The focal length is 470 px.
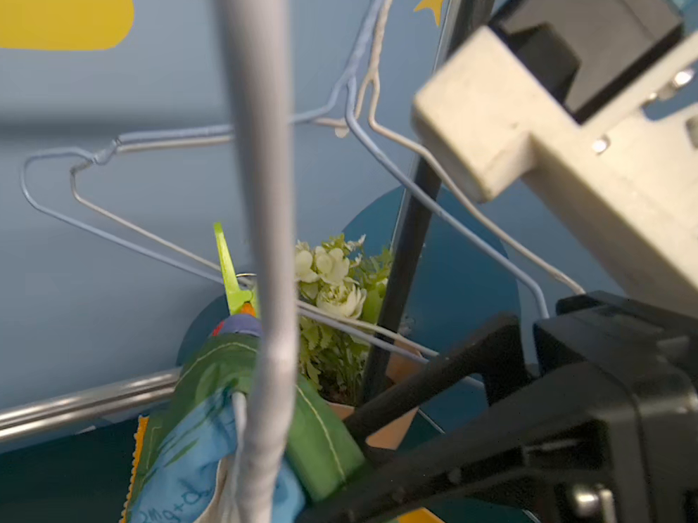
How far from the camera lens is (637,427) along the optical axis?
103 millimetres

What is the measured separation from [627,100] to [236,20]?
0.293ft

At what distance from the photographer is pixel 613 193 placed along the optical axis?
125 millimetres

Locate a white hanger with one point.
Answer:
(255, 183)

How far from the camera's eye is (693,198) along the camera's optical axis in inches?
4.86

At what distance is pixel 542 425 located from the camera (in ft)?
0.355

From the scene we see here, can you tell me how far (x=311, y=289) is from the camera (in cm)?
49.9

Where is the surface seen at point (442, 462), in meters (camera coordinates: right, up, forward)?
(0.021, -0.044, 0.111)

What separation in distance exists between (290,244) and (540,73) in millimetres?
73

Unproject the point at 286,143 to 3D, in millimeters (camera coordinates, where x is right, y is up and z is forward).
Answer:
(-11, 17, 78)

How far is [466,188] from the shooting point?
13.5cm

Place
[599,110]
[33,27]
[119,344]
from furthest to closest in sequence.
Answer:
1. [119,344]
2. [33,27]
3. [599,110]

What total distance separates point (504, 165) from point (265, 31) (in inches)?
2.94

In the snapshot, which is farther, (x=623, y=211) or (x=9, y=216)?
(x=9, y=216)

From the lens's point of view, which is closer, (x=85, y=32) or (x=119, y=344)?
(x=85, y=32)

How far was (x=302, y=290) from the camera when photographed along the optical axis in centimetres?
50.0

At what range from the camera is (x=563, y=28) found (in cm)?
12.3

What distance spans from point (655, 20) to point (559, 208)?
1.58 inches
